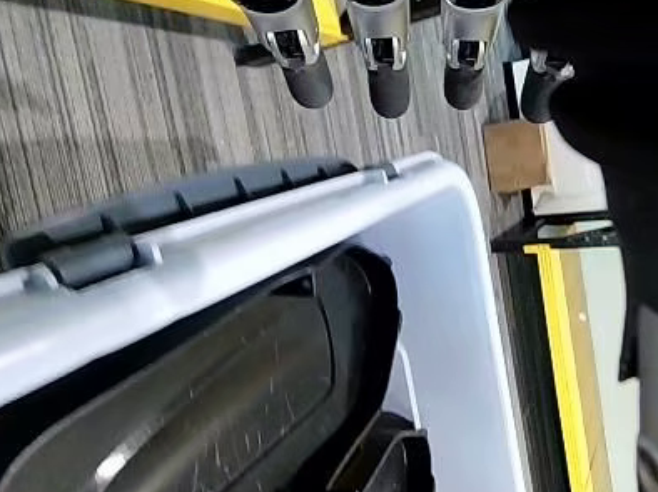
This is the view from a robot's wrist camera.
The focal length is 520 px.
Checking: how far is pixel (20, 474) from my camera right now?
17.2 centimetres
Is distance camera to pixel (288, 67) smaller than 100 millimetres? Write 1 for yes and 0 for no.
0
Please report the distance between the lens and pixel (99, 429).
19.9 centimetres
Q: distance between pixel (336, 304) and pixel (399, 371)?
10.7 centimetres
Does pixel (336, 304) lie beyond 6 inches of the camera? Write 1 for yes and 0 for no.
1
